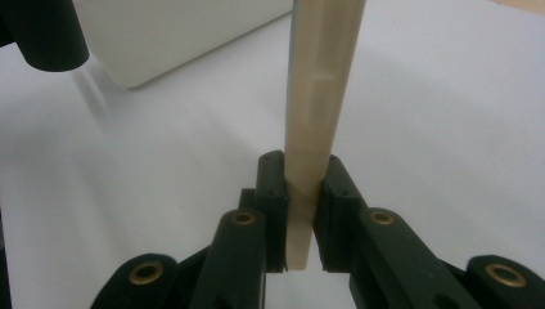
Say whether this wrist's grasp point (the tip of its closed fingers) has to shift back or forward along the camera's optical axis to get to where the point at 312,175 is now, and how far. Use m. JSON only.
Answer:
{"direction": "back", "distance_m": 0.030}

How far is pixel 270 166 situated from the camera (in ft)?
0.305

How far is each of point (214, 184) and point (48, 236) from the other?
0.124 meters

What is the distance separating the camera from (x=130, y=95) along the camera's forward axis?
0.924 ft

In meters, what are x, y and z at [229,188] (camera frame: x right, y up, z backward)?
(-0.031, -0.025, -0.206)

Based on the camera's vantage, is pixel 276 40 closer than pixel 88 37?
No

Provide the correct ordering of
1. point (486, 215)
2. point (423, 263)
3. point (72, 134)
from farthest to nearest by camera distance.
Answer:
1. point (72, 134)
2. point (486, 215)
3. point (423, 263)

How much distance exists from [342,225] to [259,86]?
0.211 meters

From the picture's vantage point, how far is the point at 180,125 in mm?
250

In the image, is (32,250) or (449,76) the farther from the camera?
(449,76)

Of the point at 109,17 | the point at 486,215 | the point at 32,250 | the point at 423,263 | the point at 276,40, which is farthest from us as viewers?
the point at 276,40

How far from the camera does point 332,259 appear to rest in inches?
3.13

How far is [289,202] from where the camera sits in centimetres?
8.9

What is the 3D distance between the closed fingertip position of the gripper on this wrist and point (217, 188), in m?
0.108

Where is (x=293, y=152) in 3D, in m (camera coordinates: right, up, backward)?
(0.006, 0.000, -0.079)

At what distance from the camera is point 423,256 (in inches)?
2.22

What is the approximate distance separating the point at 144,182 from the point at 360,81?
0.672 ft

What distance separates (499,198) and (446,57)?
14.8 cm

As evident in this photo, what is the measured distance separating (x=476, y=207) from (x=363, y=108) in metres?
0.108

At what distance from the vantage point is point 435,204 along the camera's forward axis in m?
0.181

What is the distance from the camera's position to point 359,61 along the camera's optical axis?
0.273 meters

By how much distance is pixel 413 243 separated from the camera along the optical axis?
0.199 ft

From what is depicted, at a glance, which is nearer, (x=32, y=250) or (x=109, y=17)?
(x=32, y=250)

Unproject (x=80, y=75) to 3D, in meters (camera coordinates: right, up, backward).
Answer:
(-0.217, 0.089, -0.314)

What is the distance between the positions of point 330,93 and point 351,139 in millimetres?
160

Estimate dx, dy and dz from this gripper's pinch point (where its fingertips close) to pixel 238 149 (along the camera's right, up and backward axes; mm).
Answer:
(-36, 10, -114)

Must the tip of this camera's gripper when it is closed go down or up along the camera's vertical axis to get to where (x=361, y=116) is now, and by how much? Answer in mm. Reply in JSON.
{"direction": "up", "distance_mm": 38}
